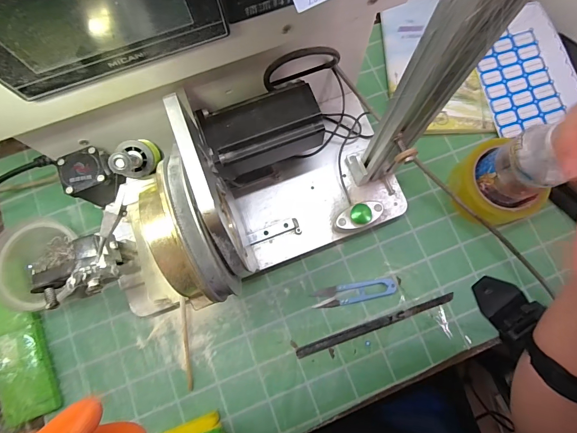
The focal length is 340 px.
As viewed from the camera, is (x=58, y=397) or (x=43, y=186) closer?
(x=58, y=397)

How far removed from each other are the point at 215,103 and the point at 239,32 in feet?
0.419

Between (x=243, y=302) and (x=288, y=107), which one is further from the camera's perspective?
(x=243, y=302)

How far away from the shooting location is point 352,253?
42.2 cm

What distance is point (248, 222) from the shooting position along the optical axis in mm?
415

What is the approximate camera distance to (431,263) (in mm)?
415

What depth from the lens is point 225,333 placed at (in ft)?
1.346

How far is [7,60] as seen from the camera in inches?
7.56

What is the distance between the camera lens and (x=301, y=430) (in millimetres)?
384

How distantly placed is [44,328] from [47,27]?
14.64 inches

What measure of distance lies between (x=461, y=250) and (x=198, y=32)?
378 mm

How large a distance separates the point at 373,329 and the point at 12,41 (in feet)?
1.308

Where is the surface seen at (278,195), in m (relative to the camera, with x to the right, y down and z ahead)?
(-0.012, -0.026, 0.423)

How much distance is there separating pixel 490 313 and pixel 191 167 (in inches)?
9.82

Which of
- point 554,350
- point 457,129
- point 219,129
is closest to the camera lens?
point 554,350

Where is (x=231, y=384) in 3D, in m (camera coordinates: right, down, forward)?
(-0.066, 0.198, 0.399)

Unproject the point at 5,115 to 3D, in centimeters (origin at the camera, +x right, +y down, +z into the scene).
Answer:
(-19.1, -6.8, 23.6)

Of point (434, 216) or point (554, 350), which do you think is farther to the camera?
point (434, 216)

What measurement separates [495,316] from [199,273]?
0.753ft

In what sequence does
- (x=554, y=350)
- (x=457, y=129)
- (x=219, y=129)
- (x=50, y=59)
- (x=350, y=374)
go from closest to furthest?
(x=50, y=59), (x=554, y=350), (x=219, y=129), (x=350, y=374), (x=457, y=129)

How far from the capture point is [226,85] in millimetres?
343

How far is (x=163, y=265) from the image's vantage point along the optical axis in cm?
23.9

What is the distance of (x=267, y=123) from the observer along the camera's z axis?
1.079 ft
